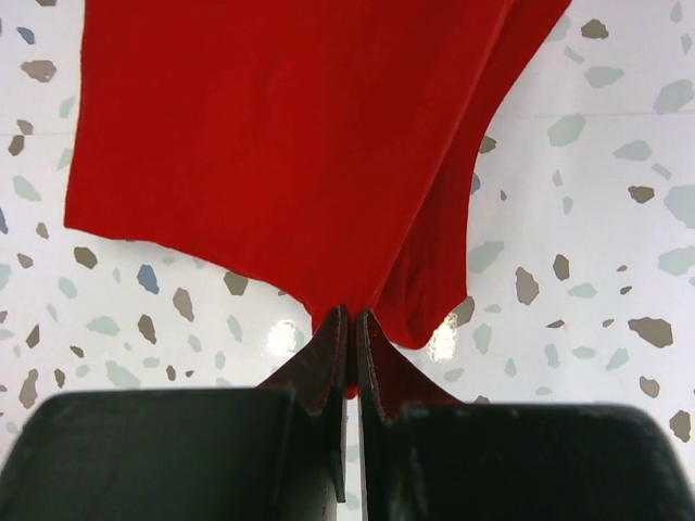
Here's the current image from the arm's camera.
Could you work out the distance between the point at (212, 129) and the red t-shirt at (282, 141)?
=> 4cm
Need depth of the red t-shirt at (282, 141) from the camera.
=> 21cm
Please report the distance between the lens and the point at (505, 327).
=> 24cm
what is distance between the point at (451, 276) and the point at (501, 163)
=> 6cm
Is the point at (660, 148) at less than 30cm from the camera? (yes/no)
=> yes
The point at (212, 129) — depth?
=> 22cm
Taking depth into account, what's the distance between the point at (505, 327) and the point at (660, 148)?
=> 12cm
